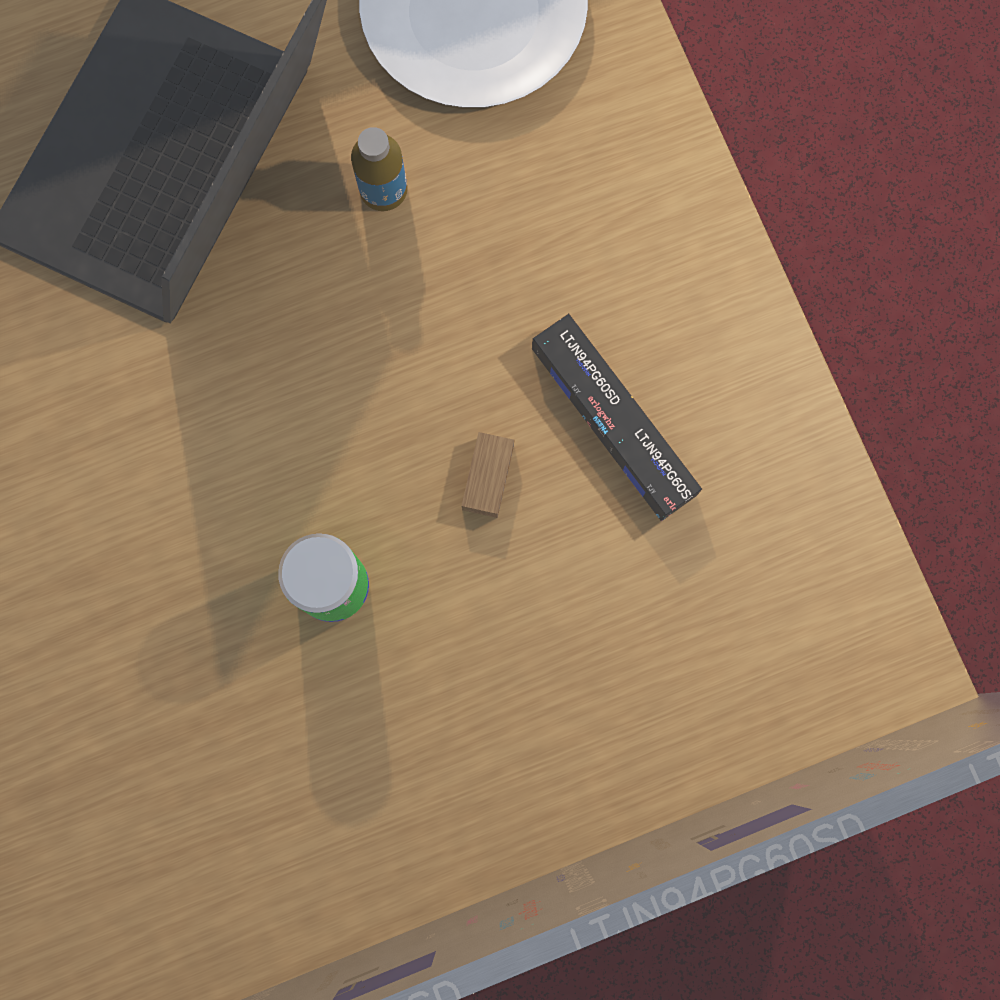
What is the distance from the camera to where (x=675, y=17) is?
2197mm

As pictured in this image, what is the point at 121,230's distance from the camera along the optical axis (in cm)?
136.7

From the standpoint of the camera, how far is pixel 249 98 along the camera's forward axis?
1393 millimetres

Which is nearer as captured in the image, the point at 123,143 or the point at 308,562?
the point at 308,562

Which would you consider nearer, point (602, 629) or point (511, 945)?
point (511, 945)

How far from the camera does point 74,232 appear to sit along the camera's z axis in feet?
4.49

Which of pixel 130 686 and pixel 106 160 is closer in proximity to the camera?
pixel 130 686

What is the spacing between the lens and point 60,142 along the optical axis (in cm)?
138.5

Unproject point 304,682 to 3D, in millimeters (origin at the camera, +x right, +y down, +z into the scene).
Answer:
(-195, 182, 1295)

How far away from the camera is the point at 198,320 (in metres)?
1.36

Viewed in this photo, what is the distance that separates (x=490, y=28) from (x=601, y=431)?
1.551ft

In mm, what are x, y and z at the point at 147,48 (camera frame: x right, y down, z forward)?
(-381, -488, 1404)

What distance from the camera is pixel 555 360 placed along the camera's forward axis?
4.307 feet

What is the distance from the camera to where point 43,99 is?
4.616ft

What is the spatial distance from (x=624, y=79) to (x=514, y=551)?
531mm

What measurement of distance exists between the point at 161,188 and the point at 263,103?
0.24 metres

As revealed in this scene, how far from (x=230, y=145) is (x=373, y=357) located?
278 millimetres
